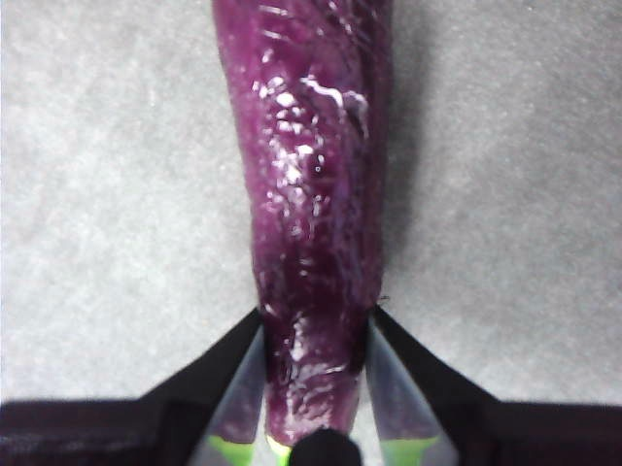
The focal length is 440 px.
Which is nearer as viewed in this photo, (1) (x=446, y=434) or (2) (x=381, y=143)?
(1) (x=446, y=434)

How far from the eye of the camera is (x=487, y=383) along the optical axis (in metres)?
0.14

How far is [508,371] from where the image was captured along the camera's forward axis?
140 mm

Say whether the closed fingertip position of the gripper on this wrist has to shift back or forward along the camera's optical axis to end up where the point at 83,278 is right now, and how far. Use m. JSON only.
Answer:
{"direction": "forward", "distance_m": 0.023}

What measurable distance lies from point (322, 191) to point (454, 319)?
0.07 meters

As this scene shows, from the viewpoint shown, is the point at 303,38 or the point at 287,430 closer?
the point at 303,38

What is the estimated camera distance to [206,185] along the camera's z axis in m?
0.14

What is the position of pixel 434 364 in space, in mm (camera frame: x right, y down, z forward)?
(25, 29, 94)

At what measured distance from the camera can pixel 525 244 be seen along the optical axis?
0.433 ft

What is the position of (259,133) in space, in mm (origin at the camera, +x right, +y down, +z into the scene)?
(-13, -22, 99)

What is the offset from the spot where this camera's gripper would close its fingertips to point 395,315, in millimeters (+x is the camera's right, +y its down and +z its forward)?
(25, 1, 9)

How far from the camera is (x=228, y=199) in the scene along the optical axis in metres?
0.14

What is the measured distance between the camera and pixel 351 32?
9.2 cm

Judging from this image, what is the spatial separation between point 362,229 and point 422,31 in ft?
0.21

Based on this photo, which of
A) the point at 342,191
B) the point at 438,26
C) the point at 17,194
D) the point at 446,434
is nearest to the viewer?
the point at 446,434

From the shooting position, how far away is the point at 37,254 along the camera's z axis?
6.20 inches

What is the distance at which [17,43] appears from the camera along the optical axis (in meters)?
0.14

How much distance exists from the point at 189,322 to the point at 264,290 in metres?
0.06

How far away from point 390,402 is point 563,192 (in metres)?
0.08

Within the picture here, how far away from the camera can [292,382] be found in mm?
115

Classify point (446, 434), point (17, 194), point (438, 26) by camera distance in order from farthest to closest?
point (17, 194) → point (438, 26) → point (446, 434)

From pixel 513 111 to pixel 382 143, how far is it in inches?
1.81

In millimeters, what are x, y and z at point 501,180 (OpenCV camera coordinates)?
(54, -15, 130)

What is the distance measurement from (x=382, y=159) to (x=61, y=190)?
0.11 metres

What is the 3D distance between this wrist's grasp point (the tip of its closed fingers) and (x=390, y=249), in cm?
3.1

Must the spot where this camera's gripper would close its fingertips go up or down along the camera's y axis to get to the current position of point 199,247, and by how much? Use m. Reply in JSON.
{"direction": "up", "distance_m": 0.021}
